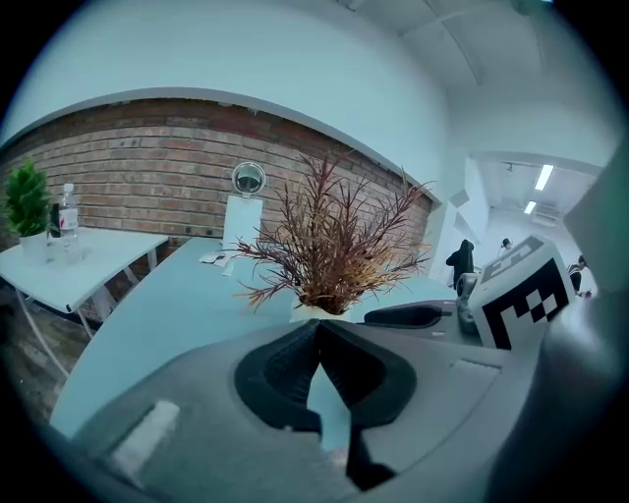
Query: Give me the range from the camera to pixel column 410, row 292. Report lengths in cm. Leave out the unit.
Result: 49.0
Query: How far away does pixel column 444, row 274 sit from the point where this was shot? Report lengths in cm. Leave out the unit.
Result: 223.9
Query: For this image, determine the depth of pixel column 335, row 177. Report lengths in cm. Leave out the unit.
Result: 84.2
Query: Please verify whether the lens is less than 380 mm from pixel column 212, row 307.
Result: yes
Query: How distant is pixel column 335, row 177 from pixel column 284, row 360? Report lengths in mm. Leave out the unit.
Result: 928
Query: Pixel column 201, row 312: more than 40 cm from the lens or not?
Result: no
